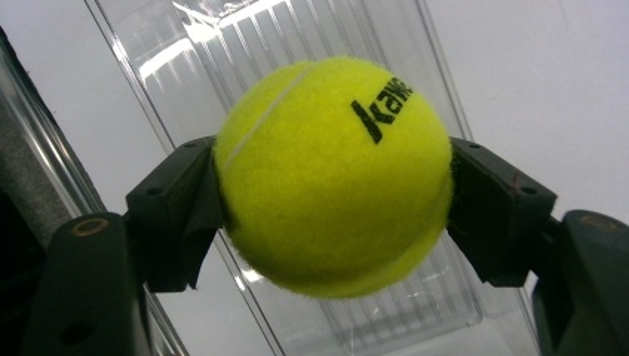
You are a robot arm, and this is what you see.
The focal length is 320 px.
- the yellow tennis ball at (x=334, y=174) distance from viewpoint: 2.8 inches
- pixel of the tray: (x=414, y=51)
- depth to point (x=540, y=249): 3.0 inches
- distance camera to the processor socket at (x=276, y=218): processor socket not found
